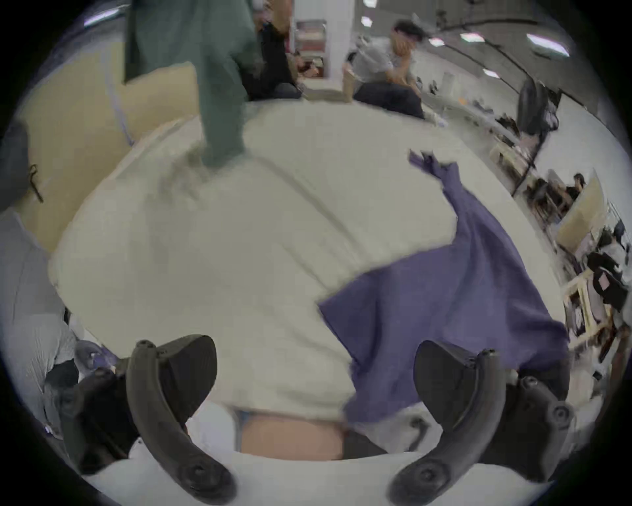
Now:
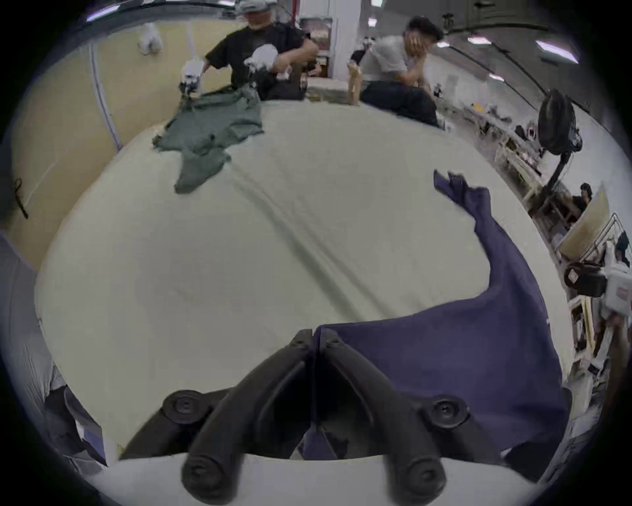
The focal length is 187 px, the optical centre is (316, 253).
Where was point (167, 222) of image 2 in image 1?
[201, 184]
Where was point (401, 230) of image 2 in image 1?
[378, 185]
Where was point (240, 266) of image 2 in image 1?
[263, 204]
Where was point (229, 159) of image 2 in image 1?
[247, 144]
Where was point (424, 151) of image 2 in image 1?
[404, 137]
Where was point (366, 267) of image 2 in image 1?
[352, 204]
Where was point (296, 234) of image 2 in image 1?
[302, 186]
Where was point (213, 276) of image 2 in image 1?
[244, 211]
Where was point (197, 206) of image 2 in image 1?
[226, 173]
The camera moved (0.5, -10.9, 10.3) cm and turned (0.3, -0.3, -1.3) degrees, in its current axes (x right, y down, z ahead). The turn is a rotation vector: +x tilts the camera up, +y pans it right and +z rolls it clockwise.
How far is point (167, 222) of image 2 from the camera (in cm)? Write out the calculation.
Match in image 1: (201, 184)
Lens distortion: too large to triangulate
Depth by eye ≈ 26.1 cm
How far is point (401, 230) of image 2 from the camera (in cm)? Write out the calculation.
Match in image 1: (378, 185)
Lens distortion: too large to triangulate
Depth by eye ≈ 28.2 cm
